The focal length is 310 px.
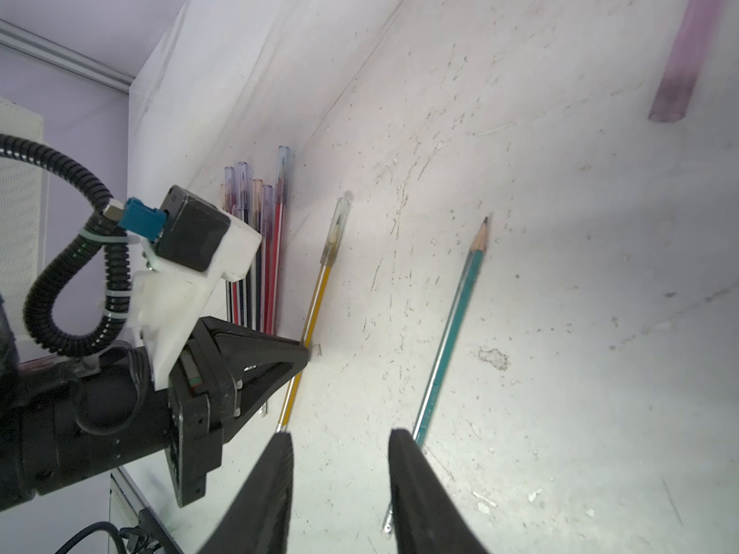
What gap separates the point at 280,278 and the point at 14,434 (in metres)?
0.18

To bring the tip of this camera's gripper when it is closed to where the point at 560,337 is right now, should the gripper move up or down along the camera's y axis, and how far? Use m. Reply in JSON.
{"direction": "up", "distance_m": 0.023}

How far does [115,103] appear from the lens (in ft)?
1.95

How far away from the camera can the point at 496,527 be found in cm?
16.6

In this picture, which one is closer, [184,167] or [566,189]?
[566,189]

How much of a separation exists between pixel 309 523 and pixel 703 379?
25.1 cm

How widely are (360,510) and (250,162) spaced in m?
0.30

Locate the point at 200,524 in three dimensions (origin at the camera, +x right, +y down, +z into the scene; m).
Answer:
(-0.200, 0.272, 0.351)

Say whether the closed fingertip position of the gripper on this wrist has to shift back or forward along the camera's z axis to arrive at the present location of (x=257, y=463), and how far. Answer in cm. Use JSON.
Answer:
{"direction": "back", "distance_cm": 1.7}

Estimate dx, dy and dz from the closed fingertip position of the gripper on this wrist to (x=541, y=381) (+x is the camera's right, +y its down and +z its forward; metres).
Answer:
(0.089, -0.003, 0.060)

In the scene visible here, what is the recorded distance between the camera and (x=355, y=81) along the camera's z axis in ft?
0.74

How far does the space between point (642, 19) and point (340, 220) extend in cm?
17.4

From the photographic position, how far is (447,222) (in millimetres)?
183

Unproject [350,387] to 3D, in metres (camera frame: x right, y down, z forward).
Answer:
(-0.015, 0.073, 0.222)

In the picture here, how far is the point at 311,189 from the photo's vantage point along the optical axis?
25.1cm

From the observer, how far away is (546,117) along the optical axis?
0.16 m

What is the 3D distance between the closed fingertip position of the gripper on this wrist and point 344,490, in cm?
15.8

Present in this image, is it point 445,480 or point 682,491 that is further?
point 445,480

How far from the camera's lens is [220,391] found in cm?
15.6

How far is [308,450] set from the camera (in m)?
0.25

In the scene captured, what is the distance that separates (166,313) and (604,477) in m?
0.21

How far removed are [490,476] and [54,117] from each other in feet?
2.74

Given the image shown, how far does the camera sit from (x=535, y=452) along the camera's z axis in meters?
0.16

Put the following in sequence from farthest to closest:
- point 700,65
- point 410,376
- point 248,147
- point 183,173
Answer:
point 183,173 → point 248,147 → point 410,376 → point 700,65

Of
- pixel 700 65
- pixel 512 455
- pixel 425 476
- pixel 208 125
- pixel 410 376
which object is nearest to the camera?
pixel 425 476

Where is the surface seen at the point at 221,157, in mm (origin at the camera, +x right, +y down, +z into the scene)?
(-175, -131, 345)

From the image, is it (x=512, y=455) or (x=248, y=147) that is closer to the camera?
(x=512, y=455)
